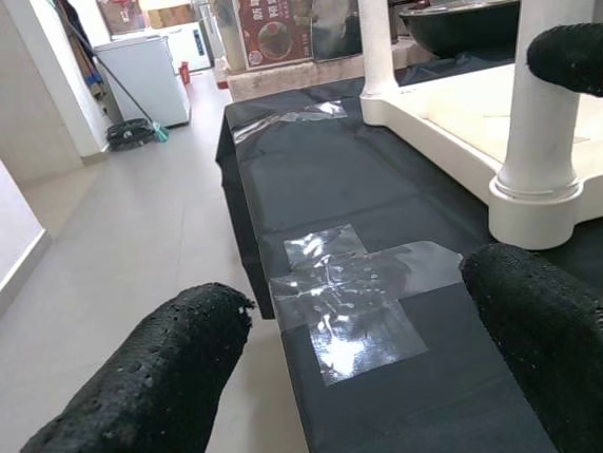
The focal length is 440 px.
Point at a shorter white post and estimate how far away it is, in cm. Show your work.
Pixel: (373, 53)
Opposite edges: (363, 62), (392, 61)
Span in the image = sqrt((392 - 363)^2 + (62 - 61)^2) = 29 px
Physical span ≈ 3.5 cm
Distance = focal length * physical span / span in the image = 440 * 3.5 / 29 = 53.1 cm
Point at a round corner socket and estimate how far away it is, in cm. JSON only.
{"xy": [540, 222], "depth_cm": 26.3}
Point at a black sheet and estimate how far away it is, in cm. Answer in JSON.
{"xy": [436, 428], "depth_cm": 18.1}
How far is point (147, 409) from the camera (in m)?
0.063
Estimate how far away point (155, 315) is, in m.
0.080
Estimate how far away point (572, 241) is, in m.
0.278
